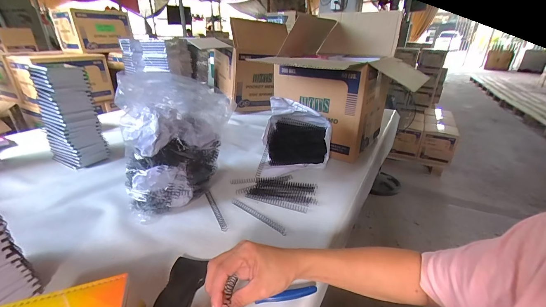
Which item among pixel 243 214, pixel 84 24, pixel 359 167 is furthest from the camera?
pixel 84 24

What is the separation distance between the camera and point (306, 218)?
0.527 metres

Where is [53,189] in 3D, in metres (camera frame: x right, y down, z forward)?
(-0.553, 0.090, 0.626)

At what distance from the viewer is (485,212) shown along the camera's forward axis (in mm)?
1743

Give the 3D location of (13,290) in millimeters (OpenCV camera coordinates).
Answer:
(-364, 192, 348)

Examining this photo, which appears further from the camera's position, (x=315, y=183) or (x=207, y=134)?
(x=315, y=183)

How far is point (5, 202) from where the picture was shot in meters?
0.551

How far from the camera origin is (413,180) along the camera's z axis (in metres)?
2.062

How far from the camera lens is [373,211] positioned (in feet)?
5.441

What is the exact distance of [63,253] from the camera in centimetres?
44.1

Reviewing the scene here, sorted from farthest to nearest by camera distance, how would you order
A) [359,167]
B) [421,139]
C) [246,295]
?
[421,139] → [359,167] → [246,295]

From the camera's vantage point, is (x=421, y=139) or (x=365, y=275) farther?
(x=421, y=139)

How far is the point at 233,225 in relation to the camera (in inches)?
19.93

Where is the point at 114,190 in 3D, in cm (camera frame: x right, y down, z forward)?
(-39.6, 9.1, 61.9)

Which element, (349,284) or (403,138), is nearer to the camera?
(349,284)

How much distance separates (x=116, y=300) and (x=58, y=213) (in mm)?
384

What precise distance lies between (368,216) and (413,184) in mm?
667

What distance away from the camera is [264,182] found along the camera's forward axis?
0.636 metres

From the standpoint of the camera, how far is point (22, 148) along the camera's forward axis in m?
0.841

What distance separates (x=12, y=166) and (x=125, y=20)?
1.478 meters

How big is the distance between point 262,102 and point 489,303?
1047 mm

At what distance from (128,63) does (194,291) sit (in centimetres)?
106.6

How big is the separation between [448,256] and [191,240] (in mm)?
408
